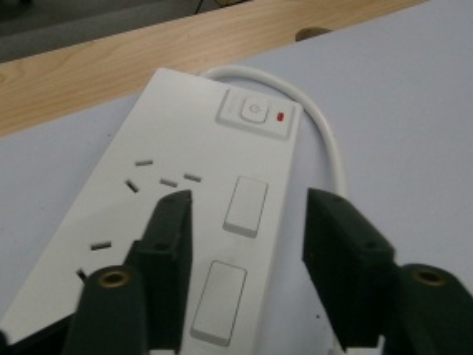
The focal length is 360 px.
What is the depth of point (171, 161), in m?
0.17
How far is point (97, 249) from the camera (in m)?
0.14
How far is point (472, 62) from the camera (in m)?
0.28
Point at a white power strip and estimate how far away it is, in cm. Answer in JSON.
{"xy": [203, 141], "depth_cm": 17.5}
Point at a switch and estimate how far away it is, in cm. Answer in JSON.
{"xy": [213, 324], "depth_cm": 12.6}
